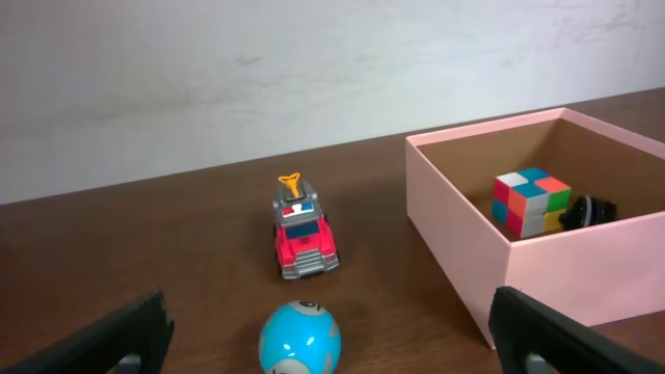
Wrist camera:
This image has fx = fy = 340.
(1) Could you work out the 3D offset from the gripper's fingertips to the blue ball? Three numbers please, in cm, along the camera axes: x right, y down, z forward.
Solution: (-2.0, 6.8, 13.1)
(2) vector from the fingertips to the toy truck, camera axes (x right, y down, z forward), in cm?
Solution: (-2.3, 3.2, 23.2)
